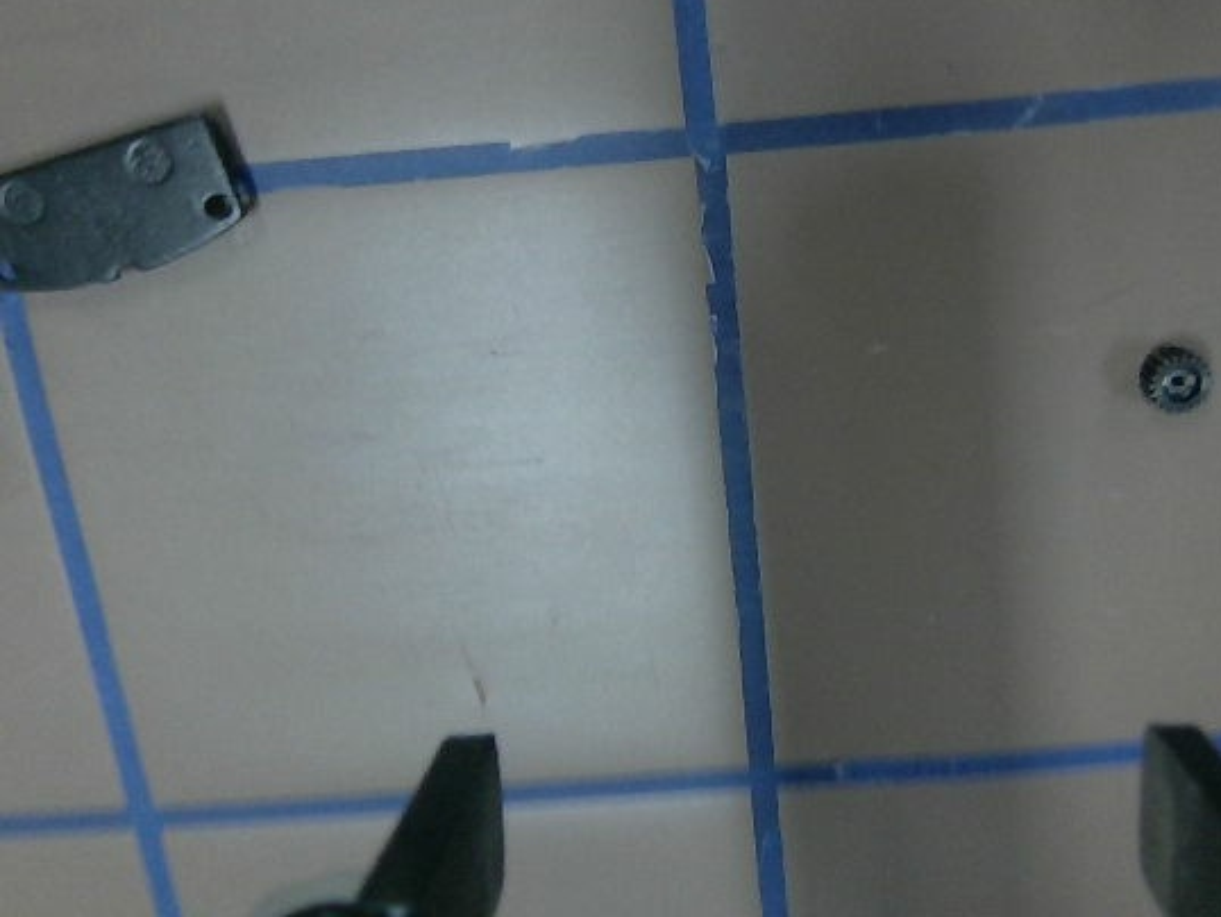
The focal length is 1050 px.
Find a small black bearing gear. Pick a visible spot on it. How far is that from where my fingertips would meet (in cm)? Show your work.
Where the fingertips would meet: at (813, 753), depth ~ 16.0 cm
Small black bearing gear: at (1172, 373), depth ~ 35.2 cm
Ahead = object depth - fingertip depth = 35.2 - 16.0 = 19.2 cm
Right of the fingertips ~ 13.4 cm
Down from the fingertips ~ -5.9 cm
Straight-line distance = sqrt(ahead**2 + right**2 + down**2) = sqrt(19.2**2 + 13.4**2 + (-5.9)**2) = 24.1 cm
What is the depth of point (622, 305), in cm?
35.4
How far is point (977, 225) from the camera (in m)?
0.346
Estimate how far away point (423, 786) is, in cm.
13.0
